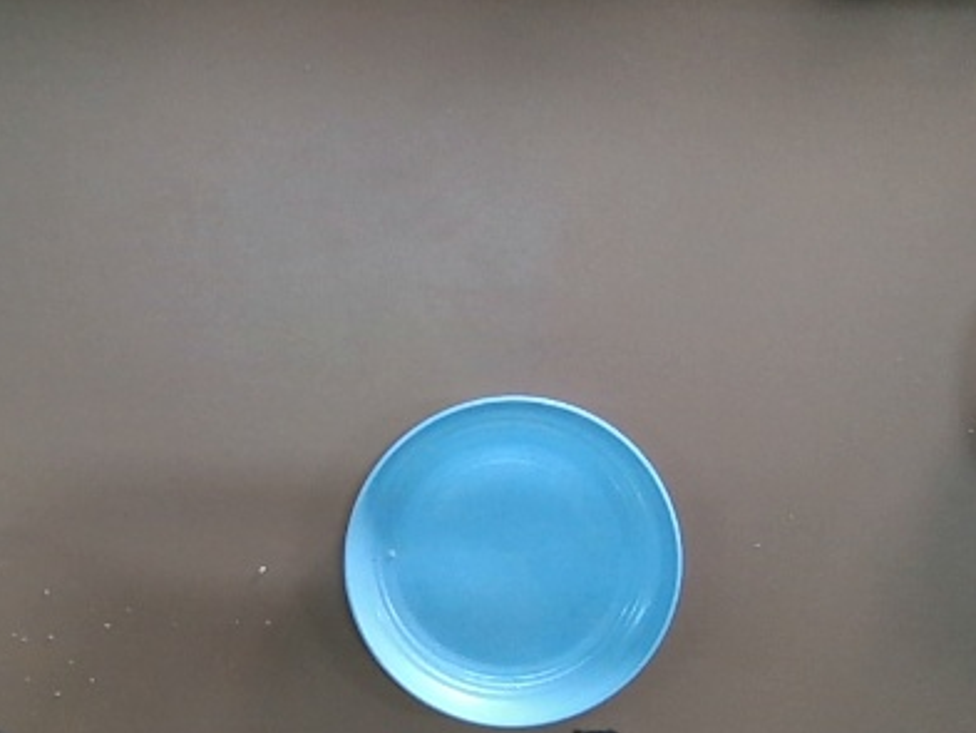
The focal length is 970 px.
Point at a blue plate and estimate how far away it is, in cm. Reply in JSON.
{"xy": [510, 552], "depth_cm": 58.3}
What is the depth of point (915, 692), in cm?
59.0
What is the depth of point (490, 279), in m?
0.583
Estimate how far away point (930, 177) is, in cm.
57.4
